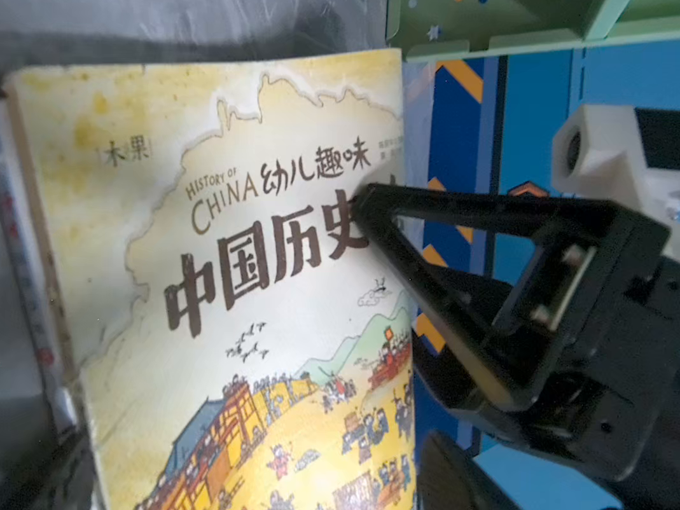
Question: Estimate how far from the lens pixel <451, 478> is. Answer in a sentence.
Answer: The distance between the lens and pixel <451, 478> is 0.096 m.

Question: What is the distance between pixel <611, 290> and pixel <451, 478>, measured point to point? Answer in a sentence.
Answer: The actual distance between pixel <611, 290> and pixel <451, 478> is close to 0.079 m.

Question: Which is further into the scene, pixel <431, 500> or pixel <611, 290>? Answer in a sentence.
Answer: Between pixel <431, 500> and pixel <611, 290>, the one lying at greater depth is pixel <611, 290>.

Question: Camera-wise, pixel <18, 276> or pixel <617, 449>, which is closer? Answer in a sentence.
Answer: Pixel <18, 276> and pixel <617, 449> differ in depth, and the closer of them is pixel <18, 276>.

